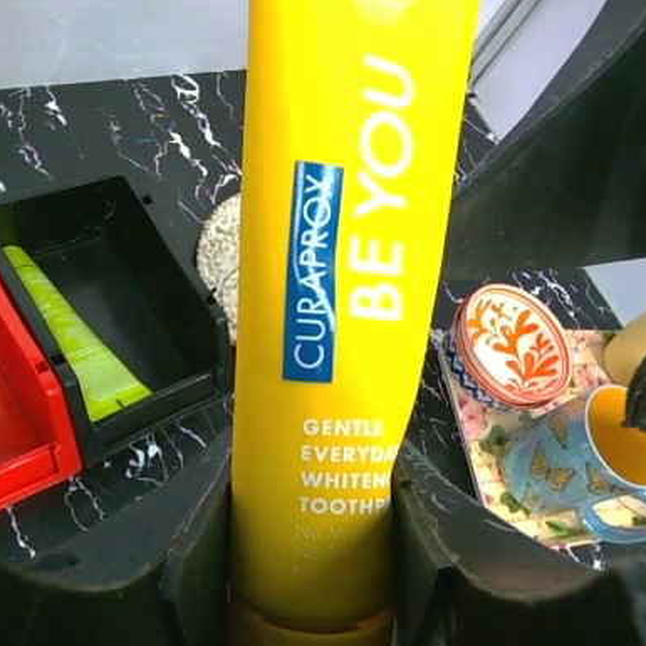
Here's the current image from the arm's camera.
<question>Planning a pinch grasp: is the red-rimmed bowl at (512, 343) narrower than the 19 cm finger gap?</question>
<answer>Yes</answer>
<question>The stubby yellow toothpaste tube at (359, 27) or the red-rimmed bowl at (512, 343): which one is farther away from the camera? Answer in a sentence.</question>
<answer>Measured from the camera, the farther of the stubby yellow toothpaste tube at (359, 27) and the red-rimmed bowl at (512, 343) is the red-rimmed bowl.</answer>
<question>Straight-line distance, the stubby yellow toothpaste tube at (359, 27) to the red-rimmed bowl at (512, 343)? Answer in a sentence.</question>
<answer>The 3D distance between the stubby yellow toothpaste tube at (359, 27) and the red-rimmed bowl at (512, 343) comes to 56.3 cm.</answer>
